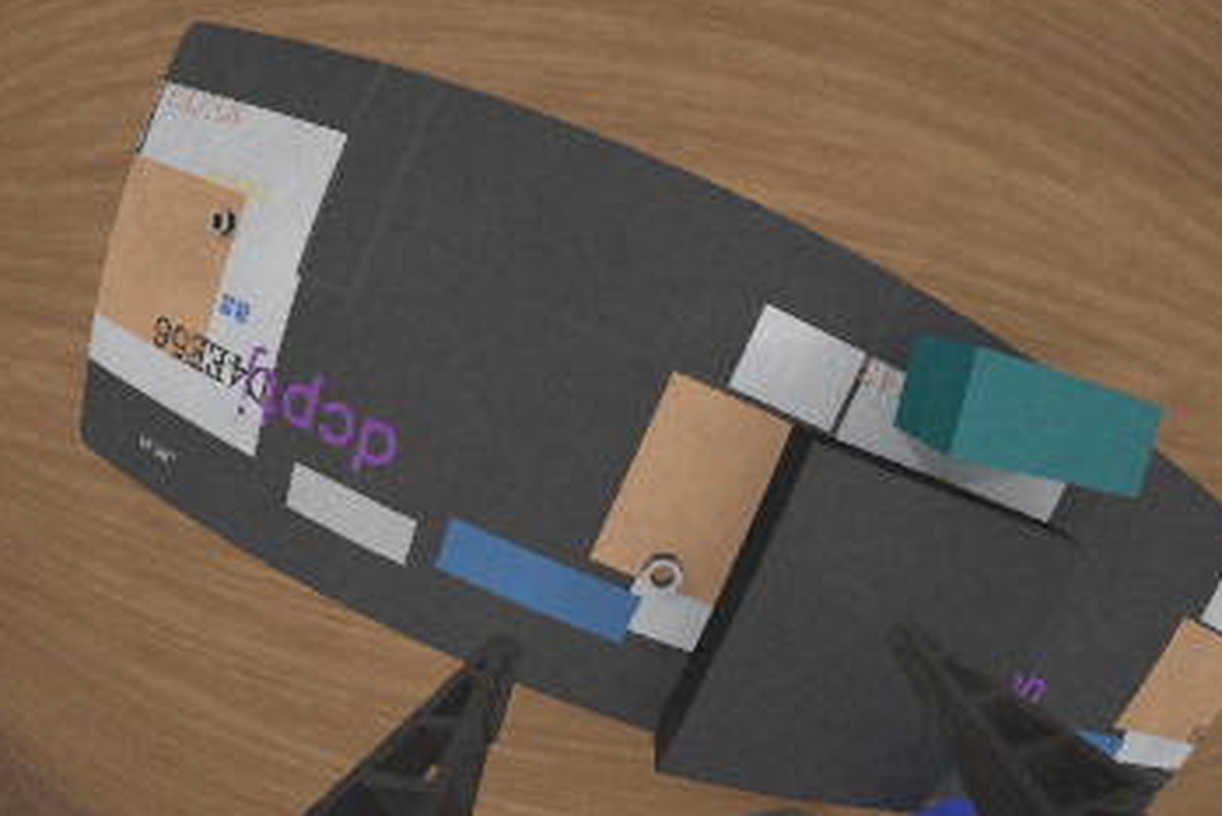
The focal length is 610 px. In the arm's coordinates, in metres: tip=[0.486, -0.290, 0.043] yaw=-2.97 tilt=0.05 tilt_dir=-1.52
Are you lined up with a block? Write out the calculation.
Block: pixel (1024, 418)
Where the gripper would land: (681, 482)
Gap right in the image ≈ 0.102 m
Gap up in the image ≈ 0.030 m
Image right, in the arm's axes = (cos(yaw), sin(yaw)) = (cos(-2.97), sin(-2.97)) = (-0.985, -0.171)
Image up, in the arm's axes = (-sin(yaw), cos(yaw)) = (0.171, -0.985)
Move = gap right × image right + gap up × image up = 0.102 × (-0.985, -0.171) + 0.030 × (0.171, -0.985) = (-0.095, -0.047) m
New position = tip + move = (0.486, -0.290) + (-0.095, -0.047) = (0.391, -0.337) m
Distance to move = √((-0.095)² + (-0.047)²) = 0.106 m
Lined up (within 0.02 m)? 0.106 ≥ 0.02, so no
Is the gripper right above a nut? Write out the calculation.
Nut: pixel (656, 583)
Where the gripper would land: (681, 482)
Gap right in the image ≈ -0.009 m
Gap up in the image ≈ -0.036 m
Image right, in the arm's axes = (cos(yaw), sin(yaw)) = (cos(-2.97), sin(-2.97)) = (-0.985, -0.171)
Image up, in the arm's axes = (-sin(yaw), cos(yaw)) = (0.171, -0.985)
Move = gap right × image right + gap up × image up = -0.009 × (-0.985, -0.171) + (-0.036) × (0.171, -0.985) = (0.003, 0.037) m
New position = tip + move = (0.486, -0.290) + (0.003, 0.037) = (0.489, -0.253) m
Distance to move = √(0.003² + 0.037²) = 0.037 m
Lined up (within 0.02 m)? 0.037 ≥ 0.02, so no
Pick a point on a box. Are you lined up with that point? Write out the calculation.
Box: pixel (824, 618)
Where the gripper would land: (681, 482)
Gap right in the image ≈ 0.046 m
Gap up in the image ≈ -0.040 m
Image right, in the arm's axes = (cos(yaw), sin(yaw)) = (cos(-2.97), sin(-2.97)) = (-0.985, -0.171)
Image up, in the arm's axes = (-sin(yaw), cos(yaw)) = (0.171, -0.985)
Move = gap right × image right + gap up × image up = 0.046 × (-0.985, -0.171) + (-0.040) × (0.171, -0.985) = (-0.052, 0.032) m
New position = tip + move = (0.486, -0.290) + (-0.052, 0.032) = (0.434, -0.258) m
Distance to move = √((-0.052)² + 0.032²) = 0.061 m
Lined up (within 0.02 m)? 0.061 ≥ 0.02, so no
